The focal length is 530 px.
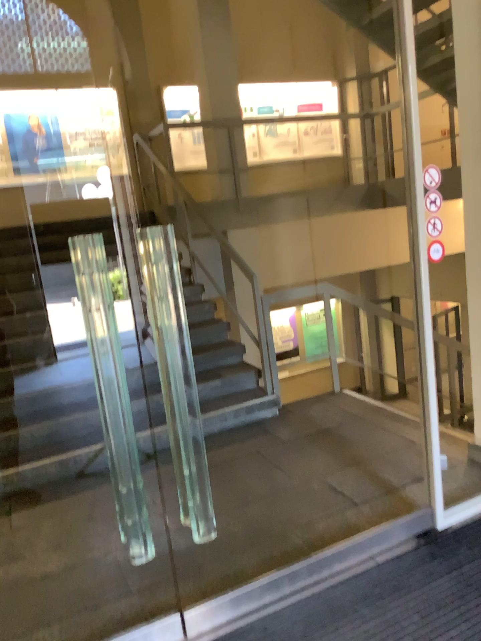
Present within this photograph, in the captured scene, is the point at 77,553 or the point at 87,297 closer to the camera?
the point at 87,297

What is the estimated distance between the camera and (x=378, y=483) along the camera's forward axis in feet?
9.61

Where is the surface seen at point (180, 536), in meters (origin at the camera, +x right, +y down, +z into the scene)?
(-0.28, 1.07, 2.55)

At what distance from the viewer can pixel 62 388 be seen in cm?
401

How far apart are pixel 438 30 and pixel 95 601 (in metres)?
4.08

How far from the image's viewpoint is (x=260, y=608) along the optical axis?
211 centimetres

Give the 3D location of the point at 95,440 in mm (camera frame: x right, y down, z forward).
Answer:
(-1006, 888, 3699)

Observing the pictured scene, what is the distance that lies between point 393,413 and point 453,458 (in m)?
0.79

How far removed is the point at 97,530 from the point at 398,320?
2273 mm

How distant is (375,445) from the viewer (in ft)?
11.1

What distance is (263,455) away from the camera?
345 cm

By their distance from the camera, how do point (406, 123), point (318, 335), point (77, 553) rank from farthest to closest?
point (318, 335), point (77, 553), point (406, 123)

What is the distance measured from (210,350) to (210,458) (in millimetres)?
1291

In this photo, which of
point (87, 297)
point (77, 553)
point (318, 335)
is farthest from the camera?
point (318, 335)

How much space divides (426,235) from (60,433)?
281cm

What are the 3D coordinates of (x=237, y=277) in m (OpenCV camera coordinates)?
(-0.01, -0.27, 4.03)

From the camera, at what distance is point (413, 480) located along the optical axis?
2916 millimetres

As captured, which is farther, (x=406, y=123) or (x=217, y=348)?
(x=217, y=348)

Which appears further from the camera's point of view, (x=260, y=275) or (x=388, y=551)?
(x=260, y=275)

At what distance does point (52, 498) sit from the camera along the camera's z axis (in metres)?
3.26

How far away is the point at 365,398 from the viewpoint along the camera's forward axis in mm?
4312

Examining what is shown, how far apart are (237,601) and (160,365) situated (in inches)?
41.8

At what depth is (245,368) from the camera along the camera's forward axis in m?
4.42
